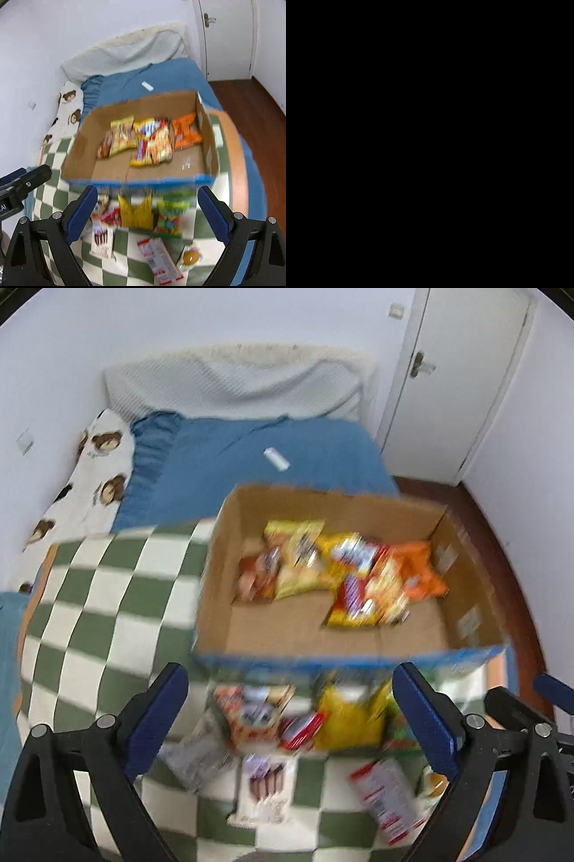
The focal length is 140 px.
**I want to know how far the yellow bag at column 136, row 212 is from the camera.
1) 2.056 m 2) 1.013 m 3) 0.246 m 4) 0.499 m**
3

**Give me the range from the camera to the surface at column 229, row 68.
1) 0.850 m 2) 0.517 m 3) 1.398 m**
3

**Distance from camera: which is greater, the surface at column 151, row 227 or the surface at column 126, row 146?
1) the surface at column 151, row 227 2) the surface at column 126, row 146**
2

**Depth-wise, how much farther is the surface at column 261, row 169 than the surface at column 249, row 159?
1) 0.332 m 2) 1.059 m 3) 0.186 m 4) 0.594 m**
4

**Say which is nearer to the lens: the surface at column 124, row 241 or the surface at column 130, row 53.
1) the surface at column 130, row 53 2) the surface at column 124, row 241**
2

